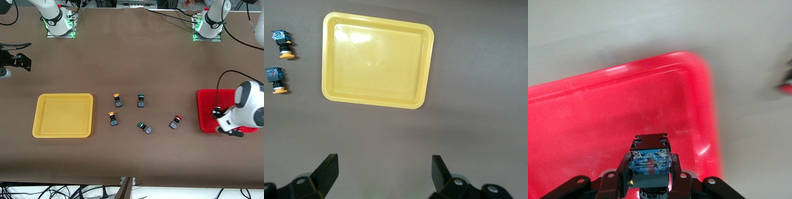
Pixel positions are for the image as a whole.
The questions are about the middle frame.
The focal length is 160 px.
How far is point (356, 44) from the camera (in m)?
0.51
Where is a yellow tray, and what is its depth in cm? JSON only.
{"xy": [375, 62], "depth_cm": 52.2}
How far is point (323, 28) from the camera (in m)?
0.47
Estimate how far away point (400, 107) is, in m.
0.54
